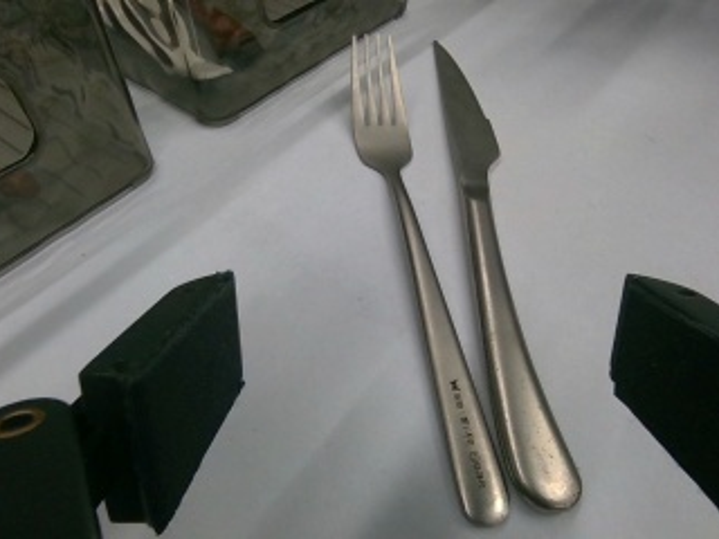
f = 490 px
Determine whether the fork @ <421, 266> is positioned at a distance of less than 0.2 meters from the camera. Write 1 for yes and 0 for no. 1
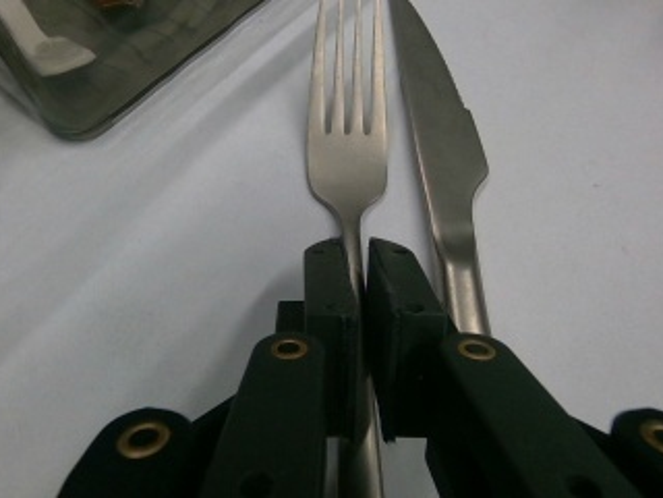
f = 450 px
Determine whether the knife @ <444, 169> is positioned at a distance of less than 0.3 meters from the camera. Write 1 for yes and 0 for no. 1
